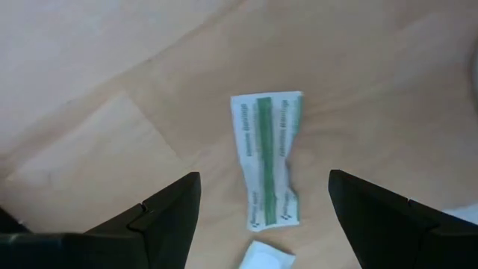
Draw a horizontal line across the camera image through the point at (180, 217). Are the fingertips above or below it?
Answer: above
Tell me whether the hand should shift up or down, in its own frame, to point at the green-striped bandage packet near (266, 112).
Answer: up
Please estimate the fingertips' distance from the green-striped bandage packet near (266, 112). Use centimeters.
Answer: roughly 3.3 centimetres
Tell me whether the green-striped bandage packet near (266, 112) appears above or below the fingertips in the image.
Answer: above
